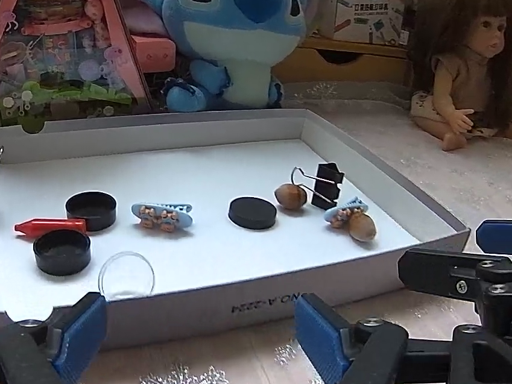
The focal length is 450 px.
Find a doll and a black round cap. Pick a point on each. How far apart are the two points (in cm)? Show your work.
Doll: pixel (466, 50), depth ≈ 49.6 cm
Black round cap: pixel (252, 213), depth ≈ 30.5 cm
Gap in the image plane ≈ 36.9 cm
Depth gap = 49.6 - 30.5 = 19.1 cm
Distance = √(gap in the image plane² + depth gap²) = √(36.9² + 19.1²) = 41.6 cm
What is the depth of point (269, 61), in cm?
43.4
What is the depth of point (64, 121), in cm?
36.8
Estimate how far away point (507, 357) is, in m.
0.074
